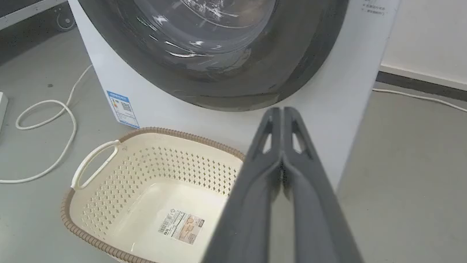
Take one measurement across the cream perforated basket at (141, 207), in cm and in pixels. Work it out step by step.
True span ≈ 25.4 cm
Edge pixels: (119, 261), (174, 131)
Span in pixels = sqrt((174 - 119)^2 + (261 - 131)^2) = 141 px
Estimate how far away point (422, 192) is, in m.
0.679
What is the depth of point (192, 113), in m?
0.626
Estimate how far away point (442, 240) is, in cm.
59.1
